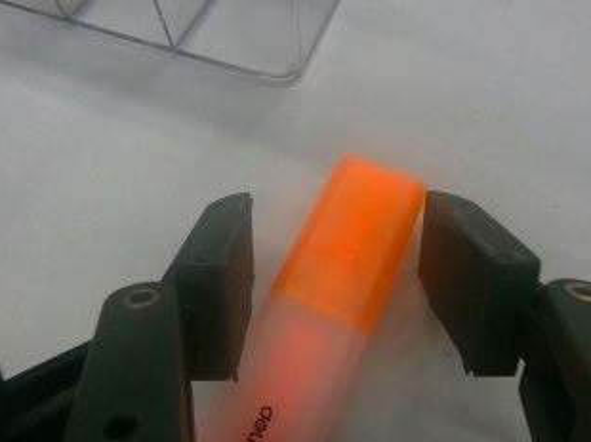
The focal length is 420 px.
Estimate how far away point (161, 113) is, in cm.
12.9
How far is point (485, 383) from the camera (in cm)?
9.6
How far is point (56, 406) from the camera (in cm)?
5.8
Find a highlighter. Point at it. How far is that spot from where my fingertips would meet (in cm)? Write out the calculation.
Where the fingertips would meet: pixel (341, 252), depth ~ 11.2 cm
Highlighter: pixel (271, 414), depth ~ 8.0 cm
Forward = object depth - fingertip depth = 8.0 - 11.2 = -3.2 cm
Right of the fingertips ~ -1.6 cm
Down from the fingertips ~ 3.0 cm
Total distance = sqrt(forward**2 + right**2 + down**2) = sqrt((-3.2)**2 + (-1.6)**2 + 3.0**2) = 4.7 cm
